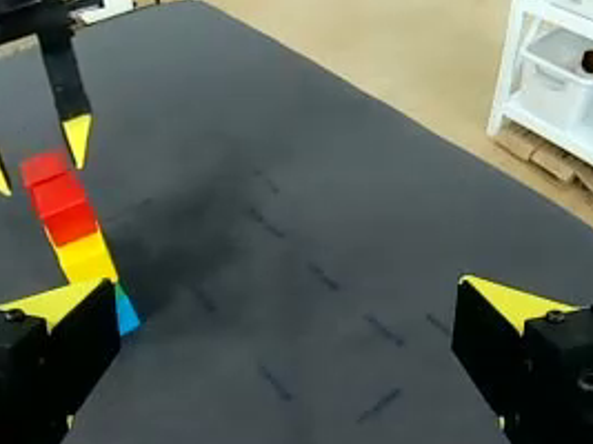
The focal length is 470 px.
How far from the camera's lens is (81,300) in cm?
9.8

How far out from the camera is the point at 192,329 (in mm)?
333

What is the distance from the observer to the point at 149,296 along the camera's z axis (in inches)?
13.92

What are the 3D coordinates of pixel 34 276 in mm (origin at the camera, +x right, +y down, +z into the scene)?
(-224, 57, 362)

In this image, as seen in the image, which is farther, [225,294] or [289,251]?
[289,251]

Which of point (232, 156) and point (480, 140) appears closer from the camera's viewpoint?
point (232, 156)

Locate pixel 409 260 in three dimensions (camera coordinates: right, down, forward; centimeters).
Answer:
(9.0, 3.3, 37.2)

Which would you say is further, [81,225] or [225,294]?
[225,294]

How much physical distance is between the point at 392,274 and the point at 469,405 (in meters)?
0.124

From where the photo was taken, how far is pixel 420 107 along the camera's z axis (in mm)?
1809

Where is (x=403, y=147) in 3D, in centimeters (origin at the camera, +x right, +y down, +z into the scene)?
(11.0, -7.5, 47.4)

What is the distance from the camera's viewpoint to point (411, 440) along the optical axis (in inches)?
10.59

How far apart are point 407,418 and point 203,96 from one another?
1.419 feet

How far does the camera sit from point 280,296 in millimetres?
354

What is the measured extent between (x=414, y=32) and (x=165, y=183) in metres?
2.212

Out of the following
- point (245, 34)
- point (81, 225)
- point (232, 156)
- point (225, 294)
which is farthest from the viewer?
point (245, 34)

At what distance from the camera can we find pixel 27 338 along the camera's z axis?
7.3cm

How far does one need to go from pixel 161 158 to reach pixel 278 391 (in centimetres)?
28.0

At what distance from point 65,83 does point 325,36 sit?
2242 mm

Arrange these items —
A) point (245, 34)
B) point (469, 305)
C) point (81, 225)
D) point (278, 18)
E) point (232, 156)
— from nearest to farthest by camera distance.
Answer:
point (469, 305), point (81, 225), point (232, 156), point (245, 34), point (278, 18)

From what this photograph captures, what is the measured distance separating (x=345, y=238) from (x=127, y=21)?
59.7 cm

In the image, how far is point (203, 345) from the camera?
0.324 metres

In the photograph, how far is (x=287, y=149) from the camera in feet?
1.568
